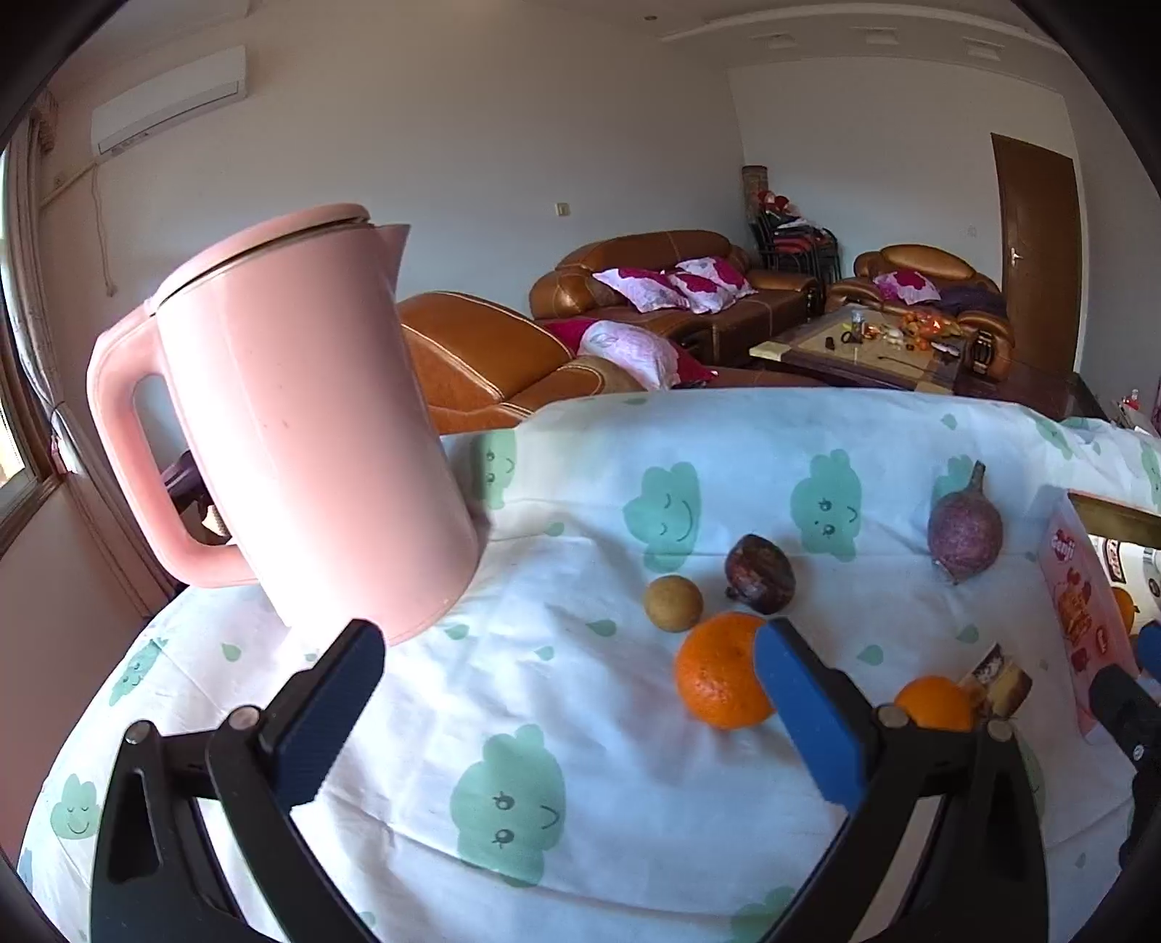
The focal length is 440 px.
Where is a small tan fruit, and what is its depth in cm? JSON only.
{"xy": [673, 603], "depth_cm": 19.1}
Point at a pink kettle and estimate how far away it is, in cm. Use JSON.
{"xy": [305, 450], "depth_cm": 16.4}
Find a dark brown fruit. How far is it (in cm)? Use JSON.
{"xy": [760, 570], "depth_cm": 18.6}
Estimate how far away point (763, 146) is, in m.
3.040
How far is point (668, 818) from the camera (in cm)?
12.4
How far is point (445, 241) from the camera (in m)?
1.985
